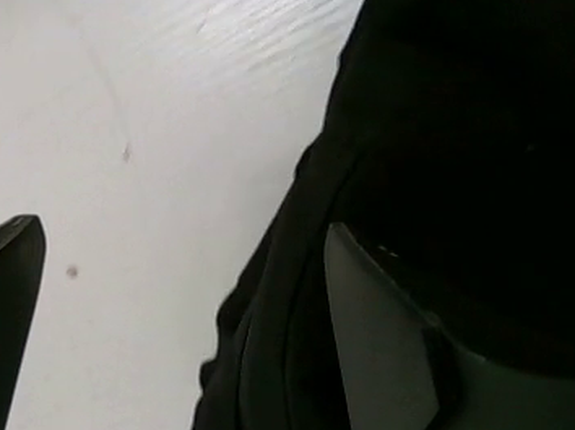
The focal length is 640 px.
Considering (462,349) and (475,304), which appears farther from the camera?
(475,304)

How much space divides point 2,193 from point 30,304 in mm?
197

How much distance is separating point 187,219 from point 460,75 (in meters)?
0.142

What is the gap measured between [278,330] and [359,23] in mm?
99

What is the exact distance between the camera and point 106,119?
0.280 meters

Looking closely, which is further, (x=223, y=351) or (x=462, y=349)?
(x=223, y=351)

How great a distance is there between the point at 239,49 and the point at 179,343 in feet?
0.467

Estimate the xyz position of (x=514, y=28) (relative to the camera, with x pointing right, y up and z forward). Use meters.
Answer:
(0.061, 0.051, 0.177)

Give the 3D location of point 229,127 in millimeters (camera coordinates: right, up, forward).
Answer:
(-24, 37, 263)

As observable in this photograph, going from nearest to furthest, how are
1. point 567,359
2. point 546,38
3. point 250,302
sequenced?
point 567,359 < point 546,38 < point 250,302

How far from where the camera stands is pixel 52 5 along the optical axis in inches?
10.63

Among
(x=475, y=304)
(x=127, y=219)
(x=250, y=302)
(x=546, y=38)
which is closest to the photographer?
(x=475, y=304)

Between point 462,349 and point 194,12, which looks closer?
point 462,349

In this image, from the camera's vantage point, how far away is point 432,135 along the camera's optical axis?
182 millimetres

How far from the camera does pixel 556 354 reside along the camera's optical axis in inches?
3.19

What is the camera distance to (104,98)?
27.7 centimetres

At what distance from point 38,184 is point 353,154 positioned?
0.184m

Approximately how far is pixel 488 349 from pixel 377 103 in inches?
4.62

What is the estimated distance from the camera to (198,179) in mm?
274

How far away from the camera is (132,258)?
0.979 ft

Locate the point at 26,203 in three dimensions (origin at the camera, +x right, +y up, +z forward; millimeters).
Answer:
(-132, 5, 309)

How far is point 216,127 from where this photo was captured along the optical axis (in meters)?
0.264

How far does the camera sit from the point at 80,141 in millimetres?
287
